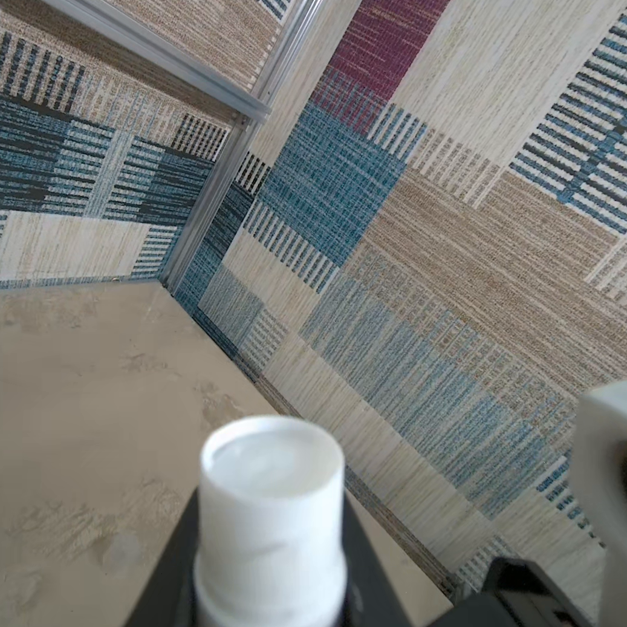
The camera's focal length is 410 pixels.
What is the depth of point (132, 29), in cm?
46.9
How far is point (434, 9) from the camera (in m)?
0.606
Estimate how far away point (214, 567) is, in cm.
6.3
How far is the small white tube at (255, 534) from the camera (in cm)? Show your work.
True size ≈ 2.2 cm
Edge pixels: (199, 534), (340, 534)
Size in the image = 340 − 199 = 141 px
Distance = focal length × true size / size in the image = 410 × 2.2 / 141 = 6.4 cm
